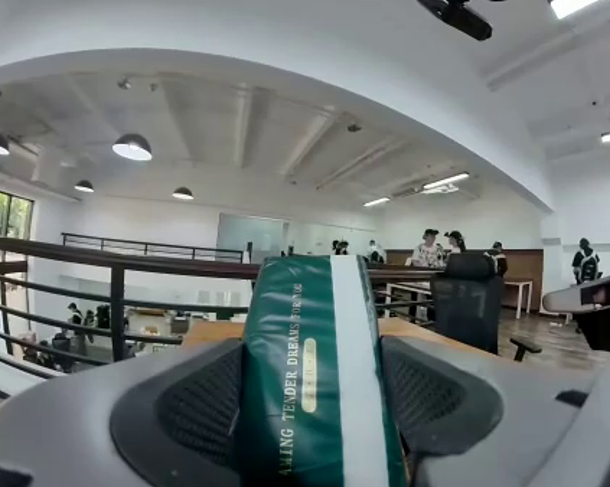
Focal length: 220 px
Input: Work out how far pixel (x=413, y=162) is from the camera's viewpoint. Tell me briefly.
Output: About 4.85 m from the camera.
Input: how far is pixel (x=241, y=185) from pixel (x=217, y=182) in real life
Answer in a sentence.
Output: It's about 0.72 m.
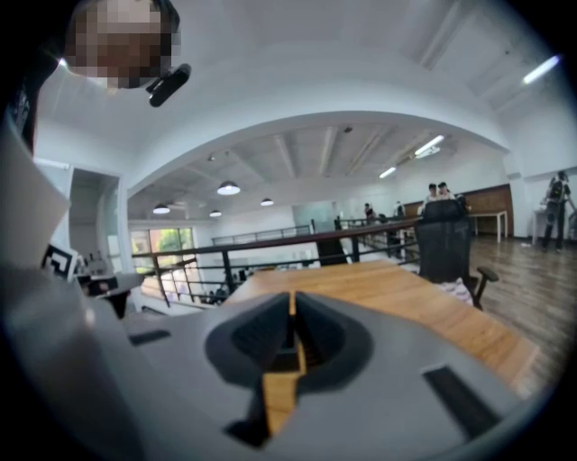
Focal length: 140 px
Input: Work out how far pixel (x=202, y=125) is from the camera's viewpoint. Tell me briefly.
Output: About 1.29 m from the camera.
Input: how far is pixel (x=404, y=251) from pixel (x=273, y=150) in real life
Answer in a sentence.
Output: It's about 4.84 m.
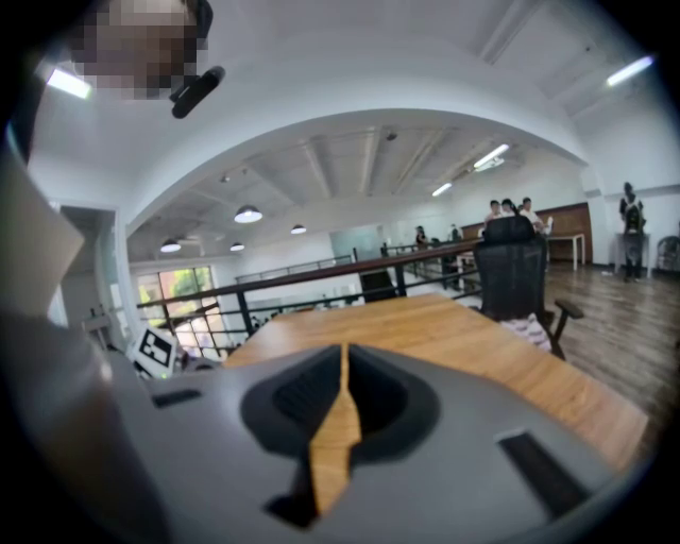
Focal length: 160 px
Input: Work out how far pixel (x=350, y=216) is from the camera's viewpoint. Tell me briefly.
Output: About 6.23 m from the camera.
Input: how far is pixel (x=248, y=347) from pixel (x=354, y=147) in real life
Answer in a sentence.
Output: It's about 4.57 m.
